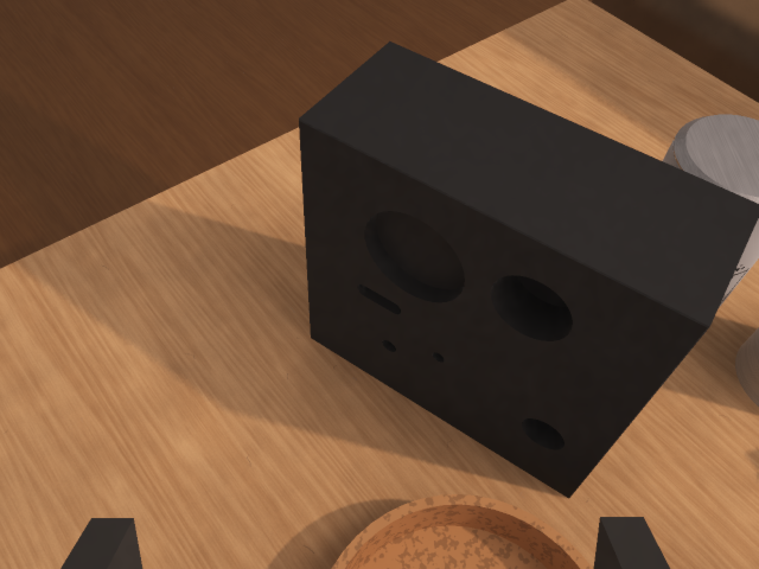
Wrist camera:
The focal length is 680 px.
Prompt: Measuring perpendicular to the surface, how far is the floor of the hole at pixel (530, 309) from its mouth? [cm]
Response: 2.0 centimetres.

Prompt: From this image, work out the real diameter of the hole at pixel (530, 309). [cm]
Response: 3.4 centimetres.

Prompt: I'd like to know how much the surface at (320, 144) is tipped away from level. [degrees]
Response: 90°.

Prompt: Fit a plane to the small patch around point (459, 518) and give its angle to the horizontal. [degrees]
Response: 85°.

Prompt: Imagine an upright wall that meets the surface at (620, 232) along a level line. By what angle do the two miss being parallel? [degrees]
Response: 90°.

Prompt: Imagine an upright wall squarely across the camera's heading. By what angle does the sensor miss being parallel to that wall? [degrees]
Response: 53°.

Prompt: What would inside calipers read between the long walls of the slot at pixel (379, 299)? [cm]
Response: 0.8 centimetres.

